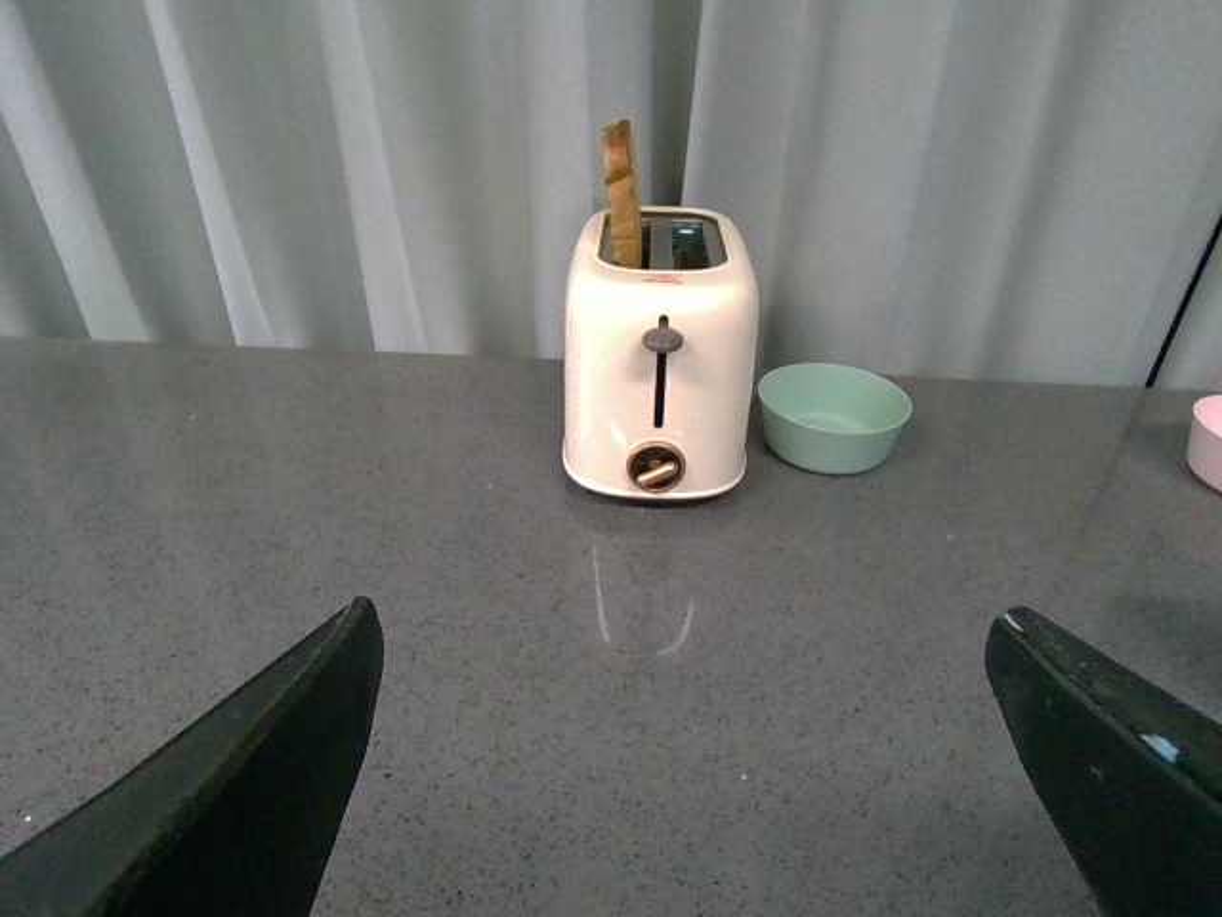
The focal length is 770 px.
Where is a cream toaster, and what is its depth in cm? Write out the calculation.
Location: (659, 335)
Edge pixels: (566, 351), (753, 355)
Span in pixels = sqrt((753 - 566)**2 + (355 - 351)**2) = 187 px
Actual span ~ 12.3 cm
Depth = focal length * actual span / span in pixels = 770 * 12.3 / 187 = 50.6 cm
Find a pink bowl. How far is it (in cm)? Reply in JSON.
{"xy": [1207, 411], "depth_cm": 61.1}
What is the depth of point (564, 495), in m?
0.570
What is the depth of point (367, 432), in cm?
65.4
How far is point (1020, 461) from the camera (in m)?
0.625
